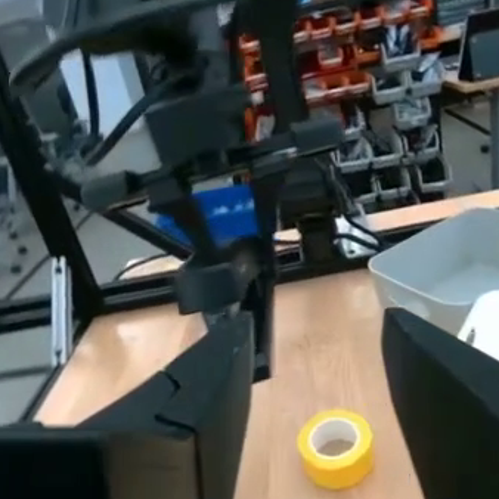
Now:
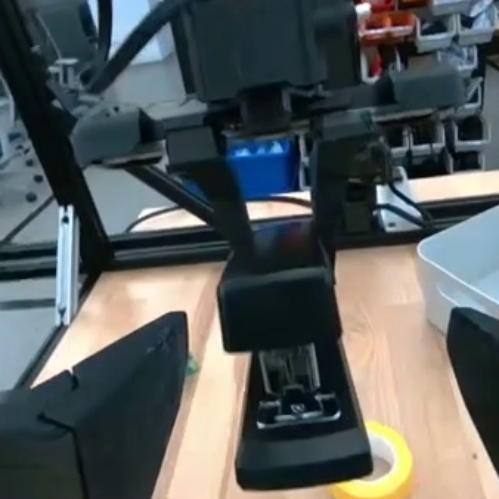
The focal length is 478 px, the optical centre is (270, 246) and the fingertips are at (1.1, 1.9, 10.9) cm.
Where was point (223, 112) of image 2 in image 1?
[183, 166]
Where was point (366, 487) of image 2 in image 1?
[332, 461]
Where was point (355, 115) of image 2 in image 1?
[275, 157]
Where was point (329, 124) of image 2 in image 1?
[258, 165]
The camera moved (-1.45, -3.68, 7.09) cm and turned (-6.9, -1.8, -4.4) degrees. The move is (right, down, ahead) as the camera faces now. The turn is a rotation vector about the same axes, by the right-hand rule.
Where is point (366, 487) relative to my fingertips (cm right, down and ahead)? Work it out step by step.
In image 1: (332, 461)
Lens distortion: small
With the camera's turn undone = (332, 461) rotated by (6.9, 1.8, 4.4) degrees = (330, 400)
Shift in y = 400 - 487 = -87 px
Pixels from centre = 400 - 246 = 154 px
Depth = (focal length * move down - pixels from centre * move ahead) / shift = (478 * (-3.68) - 154 * 7.09) / (-87) = (-1759.04 - 1091.86) / (-87) = -2850.9 / (-87) = 32.8 cm
Right of the camera ≈ 6.7 cm
Down from the camera ≈ 16.7 cm
Offset = (right, down, depth) - fingertips = (6.7, 16.7, 32.8) - (1.1, 1.9, 10.9) = (5.6, 14.8, 21.9) cm
Between the fingers? no
